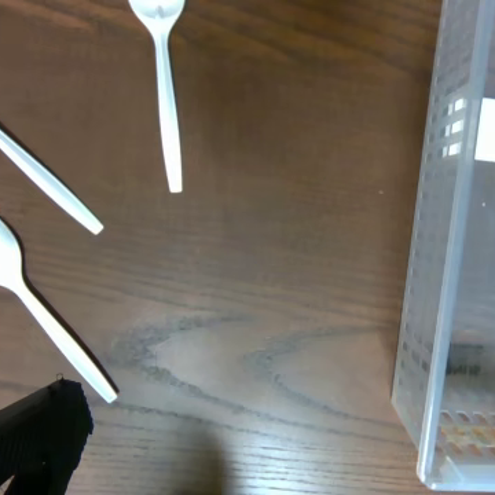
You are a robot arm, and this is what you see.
Prompt: A person stands in front of the camera, facing it. Which of their hands, left or right, is nearer to the slim white handle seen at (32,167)?
Response: right

Prompt: Hit the slim white handle sideways toward the nearest side edge of the frame. Which way is that, right or left?
Response: left

